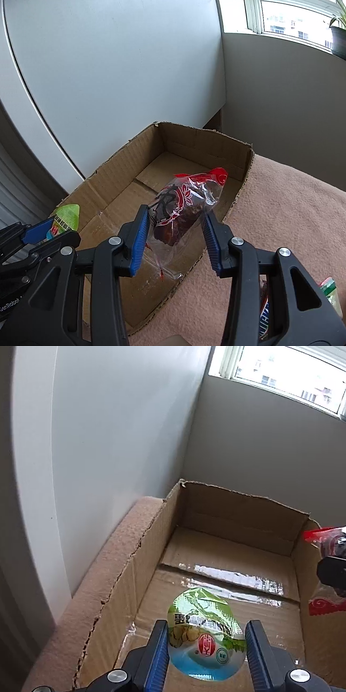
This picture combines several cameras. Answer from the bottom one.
For the round green jelly cup at (204, 638) versus the open cardboard box at (113, 600), closer to the camera is the round green jelly cup.
Measured point to point, the surface at (31, 686) and the open cardboard box at (113, 600) are 10.0 cm apart.
The surface at (69, 636) is at a depth of 18.0 cm.
Measured in 3D, the distance from the surface at (228, 515) to the round green jelly cup at (204, 638) is 21.4 cm.
The surface at (258, 524) and the surface at (72, 608) are 22.1 cm apart.
The nearer to the camera, of the surface at (258, 524) and the surface at (34, 668), is the surface at (34, 668).
